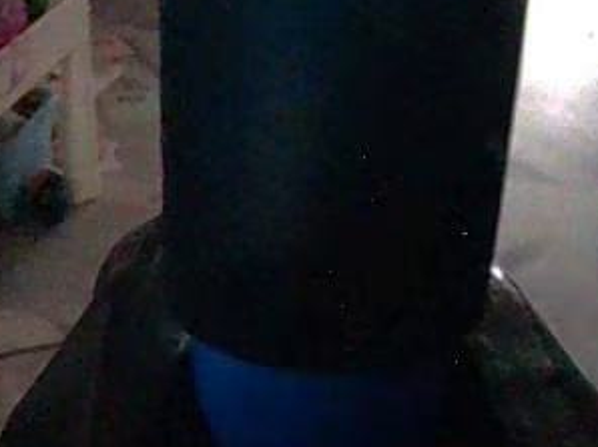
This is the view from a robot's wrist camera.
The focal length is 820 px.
Does the gap between the lens and the spot at (173, 309) exceed 2 inches?
A: No
B: Yes
B: Yes
How far does the spot at (550, 431) lie from the point of view of this shot?
A: 1.2 inches
B: 5.5 inches
C: 11.9 inches
D: 2.5 inches
D: 2.5 inches
Taking depth into account, what's the distance between the spot at (57, 9) and the spot at (181, 423)?
A: 73.8 inches
B: 115.4 inches
C: 47.2 inches
C: 47.2 inches
Is it the case that the spot at (57, 9) is closer to the camera than the spot at (219, 423)?
A: Yes
B: No
B: No
Could you estimate how far the spot at (332, 431) is from the camera?
A: 0.8 inches
B: 4.2 inches
C: 1.4 inches
D: 2.4 inches
D: 2.4 inches
the camera and the spot at (498, 333) less than 4.7 inches apart?
A: No
B: Yes
B: Yes
